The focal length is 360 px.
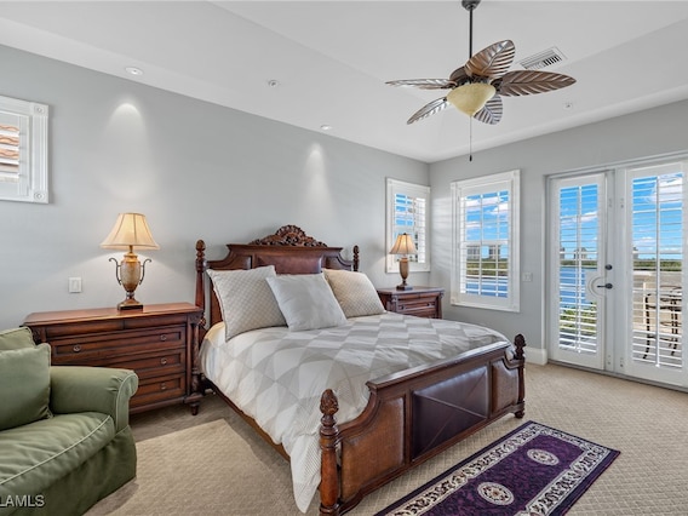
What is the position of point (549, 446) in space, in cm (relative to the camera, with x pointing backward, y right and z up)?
(-246, 143, -131)

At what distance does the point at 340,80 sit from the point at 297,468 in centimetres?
321

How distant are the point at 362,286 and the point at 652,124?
3343 millimetres

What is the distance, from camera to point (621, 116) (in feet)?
12.3

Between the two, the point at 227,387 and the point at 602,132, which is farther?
the point at 602,132

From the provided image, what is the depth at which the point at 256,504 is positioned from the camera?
1916 millimetres

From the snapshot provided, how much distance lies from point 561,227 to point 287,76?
3.56 m

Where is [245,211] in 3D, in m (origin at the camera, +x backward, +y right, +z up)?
(-3.72, -1.03, 0.48)

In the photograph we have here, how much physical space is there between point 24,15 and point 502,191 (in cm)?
486

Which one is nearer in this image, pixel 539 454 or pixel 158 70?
pixel 539 454

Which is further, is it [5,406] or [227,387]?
[227,387]

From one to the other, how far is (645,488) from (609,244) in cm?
269

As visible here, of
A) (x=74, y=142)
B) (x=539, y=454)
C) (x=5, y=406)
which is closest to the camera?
(x=5, y=406)

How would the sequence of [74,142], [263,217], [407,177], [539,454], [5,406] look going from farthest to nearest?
[407,177]
[263,217]
[74,142]
[539,454]
[5,406]

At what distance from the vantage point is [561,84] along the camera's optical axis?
2167 mm

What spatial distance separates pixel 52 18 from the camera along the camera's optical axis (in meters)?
2.38

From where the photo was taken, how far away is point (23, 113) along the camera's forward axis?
2635 mm

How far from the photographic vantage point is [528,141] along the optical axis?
14.7 ft

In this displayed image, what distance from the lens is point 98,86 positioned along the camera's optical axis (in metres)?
2.94

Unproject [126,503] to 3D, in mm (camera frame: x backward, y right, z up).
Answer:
(-1915, -1158, -1309)

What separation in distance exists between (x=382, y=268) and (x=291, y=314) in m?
2.39

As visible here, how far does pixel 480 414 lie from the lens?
8.24 feet

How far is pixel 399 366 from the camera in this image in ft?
6.77
